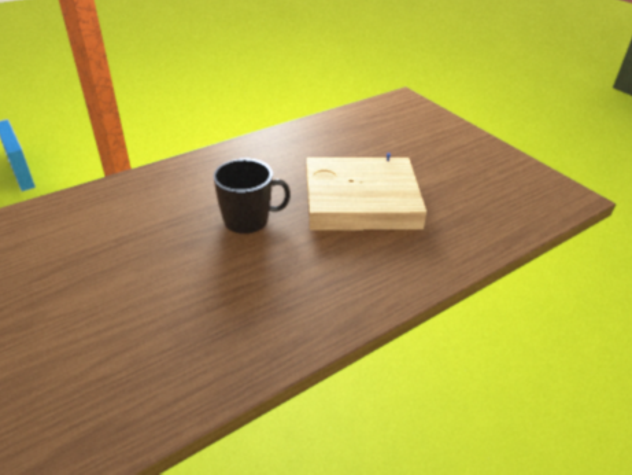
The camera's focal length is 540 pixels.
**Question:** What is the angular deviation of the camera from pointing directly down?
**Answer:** Roughly 49°.

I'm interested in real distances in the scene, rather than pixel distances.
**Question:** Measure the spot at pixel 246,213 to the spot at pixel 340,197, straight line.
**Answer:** Roughly 162 millimeters.

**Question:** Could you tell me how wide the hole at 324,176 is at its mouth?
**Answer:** Roughly 41 millimeters.

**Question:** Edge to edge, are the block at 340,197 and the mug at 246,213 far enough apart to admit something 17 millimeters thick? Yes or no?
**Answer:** Yes.

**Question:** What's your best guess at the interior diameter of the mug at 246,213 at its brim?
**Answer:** Roughly 85 millimeters.

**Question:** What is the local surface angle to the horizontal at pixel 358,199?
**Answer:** Roughly 0°.

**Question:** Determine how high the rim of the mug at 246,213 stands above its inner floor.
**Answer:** Roughly 88 millimeters.

